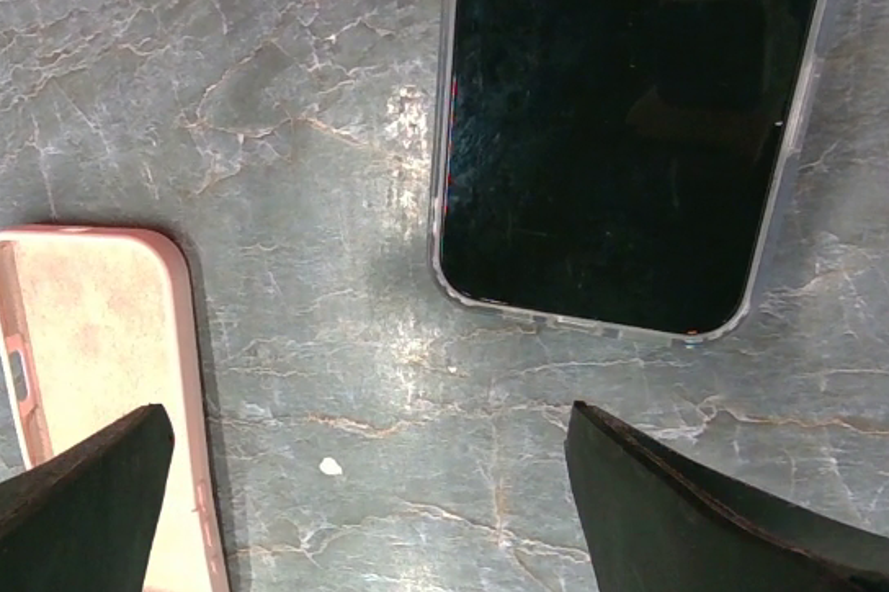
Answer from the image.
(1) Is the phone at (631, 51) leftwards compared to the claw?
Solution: Nope
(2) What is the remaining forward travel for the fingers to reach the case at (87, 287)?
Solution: About 8.0 centimeters
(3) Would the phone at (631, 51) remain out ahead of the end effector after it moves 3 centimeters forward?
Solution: Yep
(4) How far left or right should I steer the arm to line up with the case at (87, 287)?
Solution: Left by 9.3 centimeters
